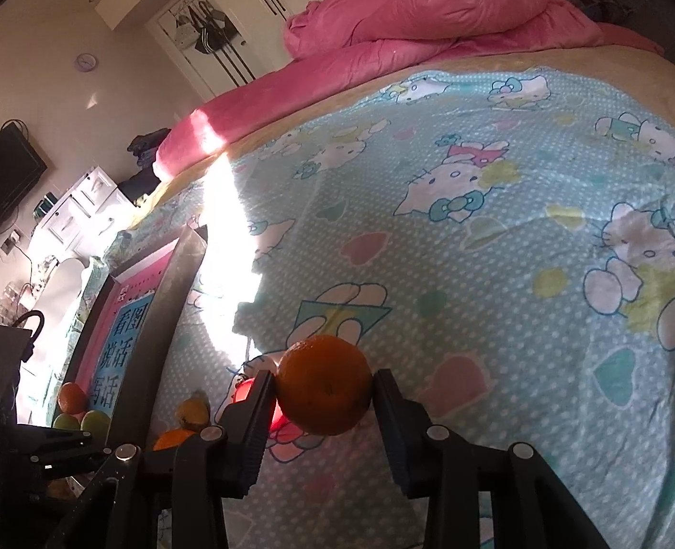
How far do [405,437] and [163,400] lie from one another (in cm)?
21.9

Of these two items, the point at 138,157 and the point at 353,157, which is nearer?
the point at 353,157

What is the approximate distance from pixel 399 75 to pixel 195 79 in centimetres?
325.2

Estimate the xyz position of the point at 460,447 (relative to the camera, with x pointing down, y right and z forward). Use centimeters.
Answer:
(4.4, 3.3, 6.3)

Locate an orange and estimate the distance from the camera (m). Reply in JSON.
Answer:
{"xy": [324, 385], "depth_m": 0.099}

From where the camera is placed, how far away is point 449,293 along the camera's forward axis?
151 mm

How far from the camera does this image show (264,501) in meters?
0.116

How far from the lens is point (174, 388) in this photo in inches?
7.93

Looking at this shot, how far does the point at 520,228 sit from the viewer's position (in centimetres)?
15.3

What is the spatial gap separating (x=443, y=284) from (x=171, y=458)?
150mm

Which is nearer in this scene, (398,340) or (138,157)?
(398,340)

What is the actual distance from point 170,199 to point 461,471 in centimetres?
71.2

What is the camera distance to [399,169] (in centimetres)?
25.5

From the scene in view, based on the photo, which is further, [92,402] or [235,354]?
[92,402]

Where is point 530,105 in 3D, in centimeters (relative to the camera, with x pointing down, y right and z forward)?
(-20.4, 22.6, 24.7)

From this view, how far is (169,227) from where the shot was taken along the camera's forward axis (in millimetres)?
458

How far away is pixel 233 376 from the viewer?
0.185 m

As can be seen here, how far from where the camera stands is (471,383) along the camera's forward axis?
11.3 cm
